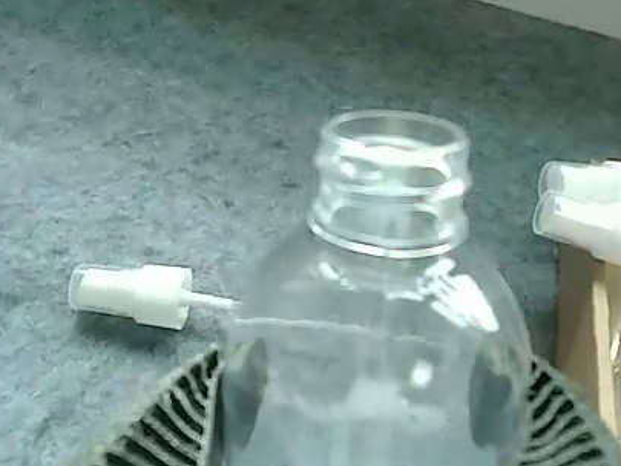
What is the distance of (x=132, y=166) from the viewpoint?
1.050 feet

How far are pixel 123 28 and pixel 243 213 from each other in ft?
0.49

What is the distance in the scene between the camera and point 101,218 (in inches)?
11.74

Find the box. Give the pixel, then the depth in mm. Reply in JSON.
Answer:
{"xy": [589, 313], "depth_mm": 251}

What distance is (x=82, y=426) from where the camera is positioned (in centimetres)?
23.9

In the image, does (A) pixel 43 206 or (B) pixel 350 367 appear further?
(A) pixel 43 206

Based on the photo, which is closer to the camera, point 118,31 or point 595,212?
point 595,212

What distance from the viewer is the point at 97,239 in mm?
291

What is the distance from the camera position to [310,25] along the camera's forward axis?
0.41 m

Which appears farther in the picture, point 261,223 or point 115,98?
point 115,98

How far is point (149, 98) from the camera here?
13.85 inches

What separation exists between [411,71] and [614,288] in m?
0.19

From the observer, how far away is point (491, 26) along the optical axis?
43.8 cm

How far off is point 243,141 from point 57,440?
6.40 inches

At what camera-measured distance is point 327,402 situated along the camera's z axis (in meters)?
0.10

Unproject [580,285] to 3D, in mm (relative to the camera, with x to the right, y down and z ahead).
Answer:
(107, 21, 270)

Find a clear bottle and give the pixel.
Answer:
(374, 359)

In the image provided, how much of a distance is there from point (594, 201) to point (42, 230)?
21.9 cm

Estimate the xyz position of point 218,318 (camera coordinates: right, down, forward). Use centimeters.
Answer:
(-3.6, 3.3, 27.3)
